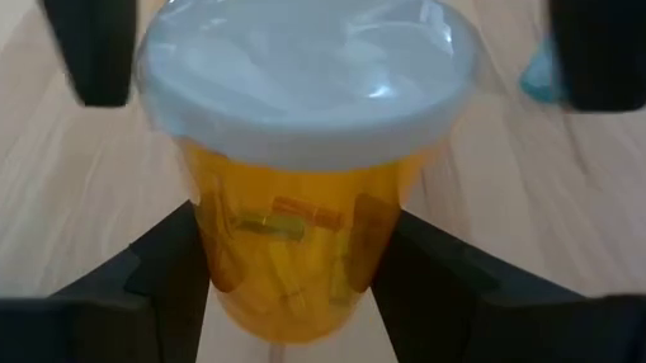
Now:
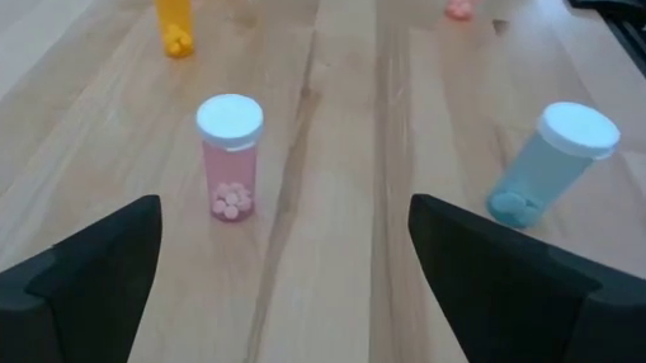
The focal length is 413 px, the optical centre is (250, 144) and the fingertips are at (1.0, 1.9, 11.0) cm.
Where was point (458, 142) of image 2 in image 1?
[484, 22]
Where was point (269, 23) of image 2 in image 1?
out of view
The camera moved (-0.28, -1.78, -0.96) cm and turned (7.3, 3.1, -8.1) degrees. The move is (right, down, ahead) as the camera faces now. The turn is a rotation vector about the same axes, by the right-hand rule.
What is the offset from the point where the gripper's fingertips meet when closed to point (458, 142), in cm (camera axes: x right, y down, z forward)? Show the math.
Match in image 1: (484, 22)
Lens distortion: small
With the camera's turn undone = (484, 22) rotated by (-7.3, -3.1, 8.1) degrees = (461, 110)
Shift in y = 110 - 142 = -32 px
Pixels from centre = 110 - 144 = -34 px
Depth = (focal length × move down - pixels from centre × move ahead) / shift = (413 × (-1.78) - (-34) × (-0.96)) / (-32) = (-735.14 - 32.64) / (-32) = -767.78 / (-32) = 24.0 cm
Right of the camera = (x - centre x) × depth / focal length = (458 - 250) × 24.0 / 413 = 12.1 cm
Down from the camera = (y - centre y) × depth / focal length = (142 - 144) × 24.0 / 413 = -0.1 cm
From the fingertips = (right, down, depth) - fingertips = (12.1, -0.1, 24.0) - (1.0, 1.9, 11.0) = (11.1, -2.0, 13.0) cm
Is that point where the fingertips would close? no
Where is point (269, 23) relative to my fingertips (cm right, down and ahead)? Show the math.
Match in image 1: out of view, so can't triangulate
Depth ≈ 32.4 cm
Right of the camera = (x - centre x) × depth / focal length = (269 - 250) × 32.4 / 413 = 1.5 cm
Down from the camera = (y - centre y) × depth / focal length = (23 - 144) × 32.4 / 413 = -9.5 cm
From the fingertips = (right, down, depth) - fingertips = (1.5, -9.5, 32.4) - (1.0, 1.9, 11.0) = (0.5, -11.4, 21.4) cm
Is that point where the fingertips would close? no
